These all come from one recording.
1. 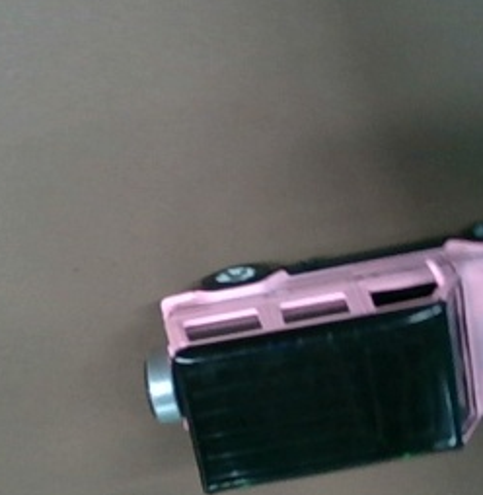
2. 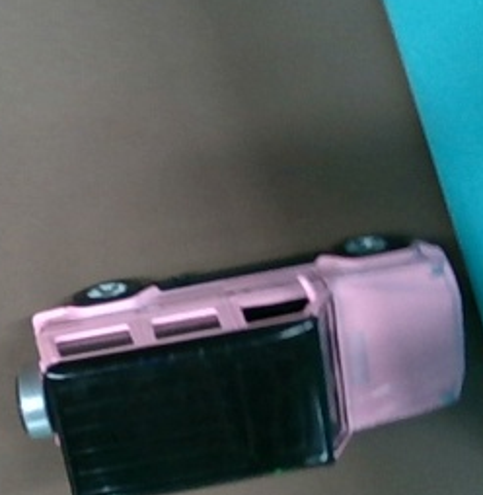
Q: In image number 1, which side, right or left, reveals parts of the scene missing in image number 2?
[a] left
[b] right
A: a
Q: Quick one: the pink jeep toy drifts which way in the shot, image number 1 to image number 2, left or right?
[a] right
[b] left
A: b
